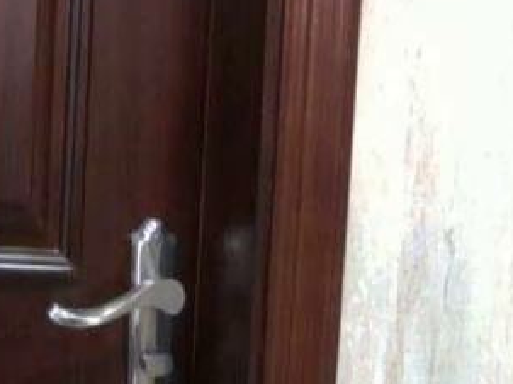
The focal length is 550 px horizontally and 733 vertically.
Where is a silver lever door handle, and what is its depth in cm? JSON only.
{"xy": [162, 294], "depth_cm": 47.3}
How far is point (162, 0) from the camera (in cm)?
50.4
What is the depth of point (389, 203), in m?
0.505
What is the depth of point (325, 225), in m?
0.450
